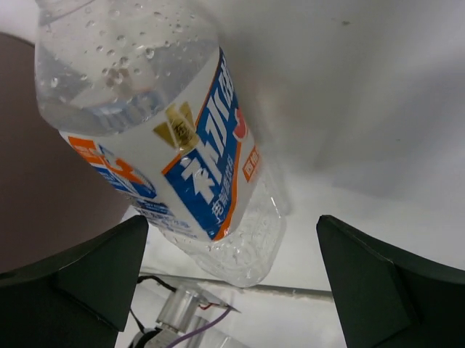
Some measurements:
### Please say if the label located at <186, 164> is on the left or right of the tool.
left

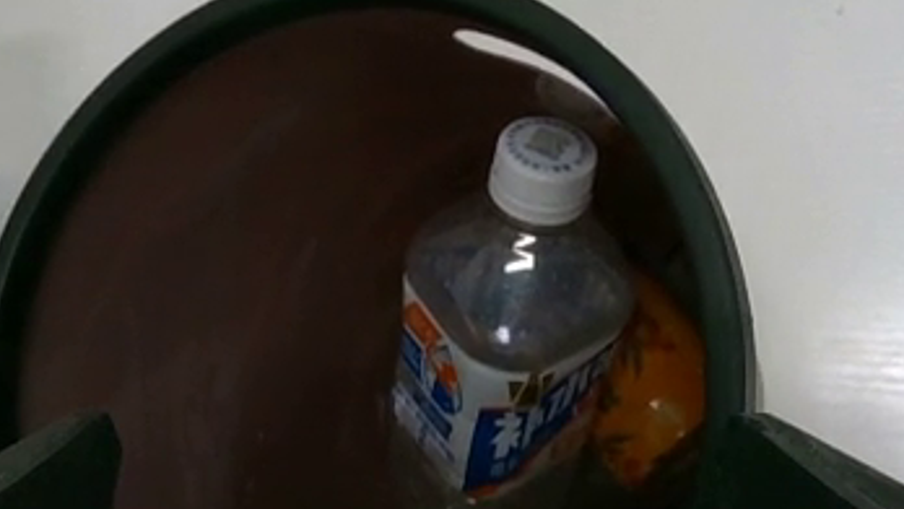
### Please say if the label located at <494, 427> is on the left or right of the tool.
right

